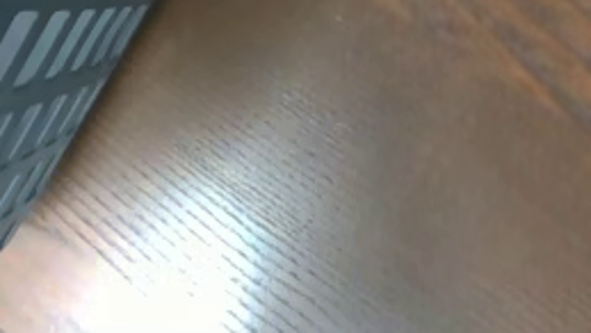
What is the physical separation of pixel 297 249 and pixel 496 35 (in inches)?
5.15

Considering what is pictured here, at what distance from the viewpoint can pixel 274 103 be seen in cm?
34.5

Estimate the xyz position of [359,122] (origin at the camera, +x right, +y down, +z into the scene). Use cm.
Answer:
(2.8, -2.1, 34.0)

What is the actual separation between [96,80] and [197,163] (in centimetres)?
6.8

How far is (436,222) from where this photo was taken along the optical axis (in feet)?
1.12

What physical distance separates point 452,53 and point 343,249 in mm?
101

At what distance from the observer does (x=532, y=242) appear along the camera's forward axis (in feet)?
1.11

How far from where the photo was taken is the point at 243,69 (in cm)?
34.4

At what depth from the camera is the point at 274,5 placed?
33.7cm

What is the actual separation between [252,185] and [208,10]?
8.5 centimetres

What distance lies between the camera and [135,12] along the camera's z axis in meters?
0.30

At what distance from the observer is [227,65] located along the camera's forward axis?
0.34 metres

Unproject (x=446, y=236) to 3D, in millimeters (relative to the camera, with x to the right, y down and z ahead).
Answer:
(66, 30, 343)

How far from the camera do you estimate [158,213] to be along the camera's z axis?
36.2cm

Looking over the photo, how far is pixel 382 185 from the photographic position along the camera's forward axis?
34.4cm

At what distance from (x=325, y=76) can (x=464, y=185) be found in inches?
3.07

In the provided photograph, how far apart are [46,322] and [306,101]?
17.9 centimetres

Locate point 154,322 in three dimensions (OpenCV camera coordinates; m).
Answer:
(-0.072, 0.078, 0.371)
